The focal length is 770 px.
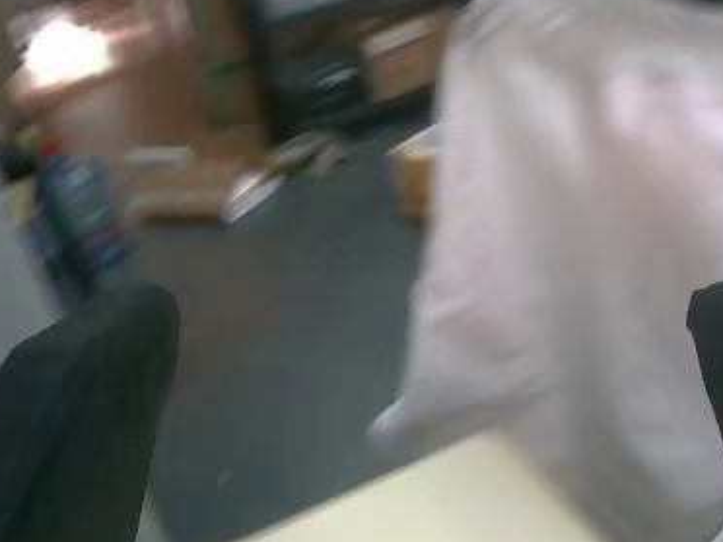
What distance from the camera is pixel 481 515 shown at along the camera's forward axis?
34.6cm

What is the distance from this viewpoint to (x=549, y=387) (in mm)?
513

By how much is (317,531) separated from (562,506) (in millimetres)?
115

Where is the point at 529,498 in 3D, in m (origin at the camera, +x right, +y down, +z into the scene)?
(0.075, 0.101, 0.344)

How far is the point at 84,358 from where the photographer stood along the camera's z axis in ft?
0.25

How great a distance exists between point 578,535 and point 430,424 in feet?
0.79

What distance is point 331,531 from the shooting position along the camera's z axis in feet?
1.20

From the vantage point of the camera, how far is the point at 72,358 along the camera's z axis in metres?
0.07

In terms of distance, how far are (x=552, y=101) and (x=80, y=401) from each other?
400 millimetres

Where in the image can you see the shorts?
(685, 171)

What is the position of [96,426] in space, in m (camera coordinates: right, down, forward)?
(-0.026, 0.015, 0.075)

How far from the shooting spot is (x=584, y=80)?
414mm

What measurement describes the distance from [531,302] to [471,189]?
0.08 m

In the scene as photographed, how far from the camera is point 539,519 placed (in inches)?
13.13

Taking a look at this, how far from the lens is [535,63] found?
0.43 meters
